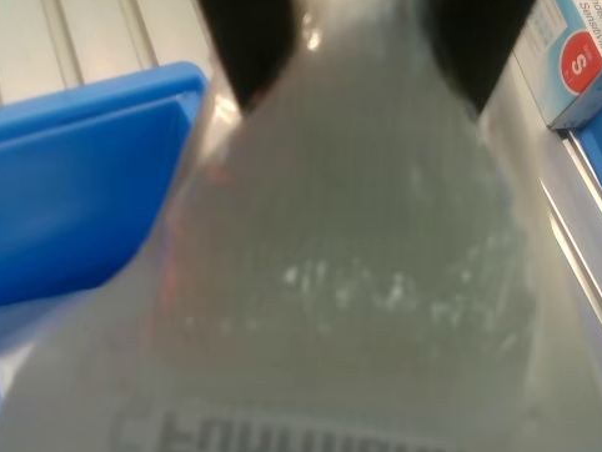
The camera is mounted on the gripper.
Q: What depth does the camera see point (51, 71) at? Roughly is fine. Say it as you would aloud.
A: Thirty-nine centimetres.
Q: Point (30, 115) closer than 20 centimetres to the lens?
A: No.
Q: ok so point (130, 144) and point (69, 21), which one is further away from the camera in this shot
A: Point (69, 21).
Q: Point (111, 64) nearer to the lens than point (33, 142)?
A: No.
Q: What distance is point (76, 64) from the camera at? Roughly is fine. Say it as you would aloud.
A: Forty centimetres.
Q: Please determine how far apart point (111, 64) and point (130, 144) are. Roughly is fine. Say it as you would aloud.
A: Sixteen centimetres.
